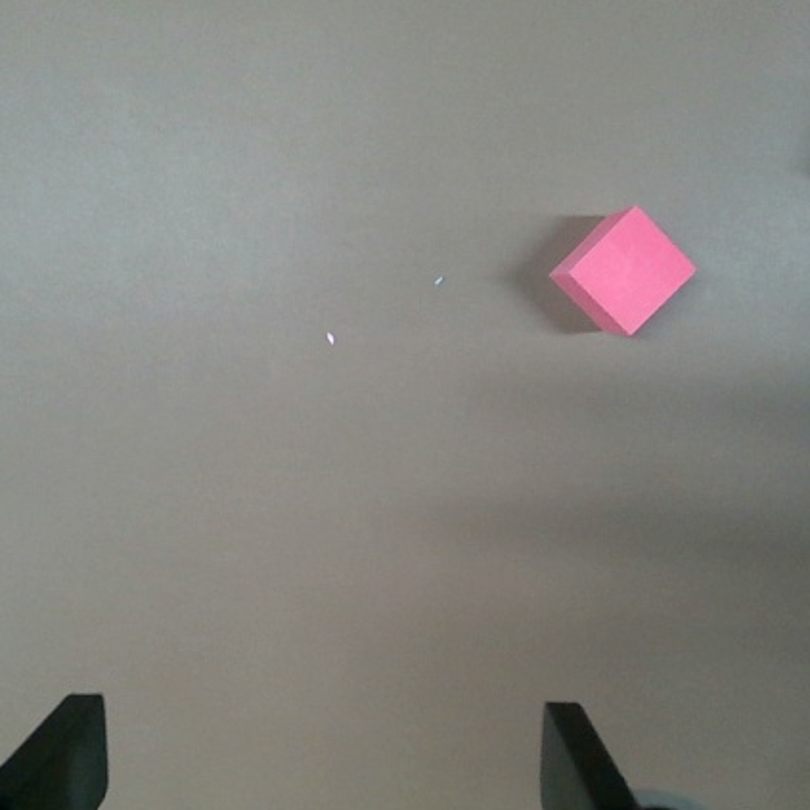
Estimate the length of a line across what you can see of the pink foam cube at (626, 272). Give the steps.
Physical size ~ 6.6 cm
Edge pixels: (589, 236), (660, 306)
Apparent size = sqrt((660 - 589)**2 + (306 - 236)**2) = 100 px
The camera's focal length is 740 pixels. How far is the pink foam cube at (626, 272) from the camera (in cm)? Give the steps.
Distance = focal length * physical size / apparent size = 740 * 6.6 / 100 = 48.8 cm
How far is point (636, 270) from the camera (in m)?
0.486
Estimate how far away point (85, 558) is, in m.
0.598
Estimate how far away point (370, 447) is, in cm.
57.3
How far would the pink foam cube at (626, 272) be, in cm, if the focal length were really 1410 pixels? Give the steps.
Distance = focal length * physical size / apparent size = 1410 * 6.6 / 100 = 93.1 cm
